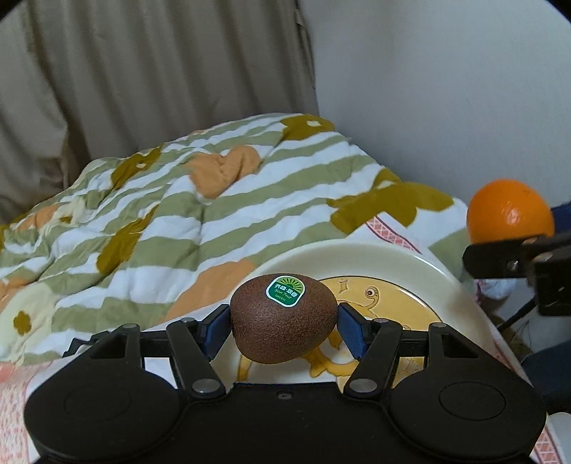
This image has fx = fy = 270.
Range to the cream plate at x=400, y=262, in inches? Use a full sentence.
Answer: The distance from the camera to the cream plate at x=400, y=262 is 8.0 inches.
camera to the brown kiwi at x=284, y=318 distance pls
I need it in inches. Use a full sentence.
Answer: From the lens, the brown kiwi at x=284, y=318 is about 4.9 inches away.
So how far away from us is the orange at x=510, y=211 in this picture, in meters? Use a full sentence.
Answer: From the lens, the orange at x=510, y=211 is about 0.095 meters away.
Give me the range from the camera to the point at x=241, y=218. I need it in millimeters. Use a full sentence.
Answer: From the viewpoint of this photo, the point at x=241, y=218 is 603 millimeters away.
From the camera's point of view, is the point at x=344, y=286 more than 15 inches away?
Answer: nope
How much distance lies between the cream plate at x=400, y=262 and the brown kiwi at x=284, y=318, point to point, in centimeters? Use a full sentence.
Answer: The estimated distance from the brown kiwi at x=284, y=318 to the cream plate at x=400, y=262 is 12.4 centimeters.
